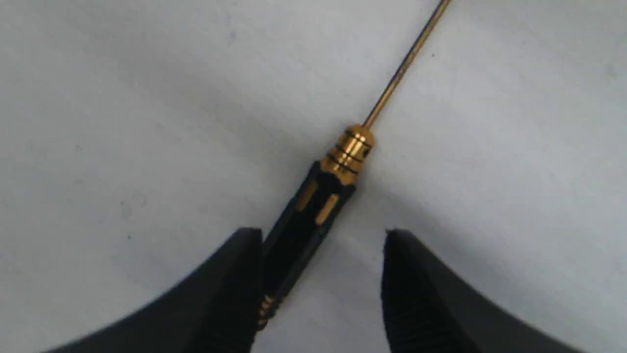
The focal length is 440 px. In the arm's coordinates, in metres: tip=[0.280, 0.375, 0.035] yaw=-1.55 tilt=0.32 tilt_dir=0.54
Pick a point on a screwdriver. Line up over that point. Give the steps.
Screwdriver: pixel (313, 215)
Going straight down, the gripper lands at: (342, 220)
Error right in the picture ~ -0.009 m
Error up in the picture ~ 0.004 m
Picture right, in the arm's axes = (cos(yaw), sin(yaw)) = (cos(-1.55), sin(-1.55)) = (0.021, -1.000)
Picture up, in the arm's axes = (-sin(yaw), cos(yaw)) = (1.000, 0.021)
Move = error right * picture right + error up * picture up = -0.009 * (0.021, -1.000) + 0.004 * (1.000, 0.021) = (0.004, 0.009) m
Target = tip + move = (0.280, 0.375) + (0.004, 0.009) = (0.284, 0.384) m
Length of the move = sqrt(0.004**2 + 0.009**2) = 0.010 m
Lined up before the move (within 0.02 m)? 0.010 < 0.02, so yes
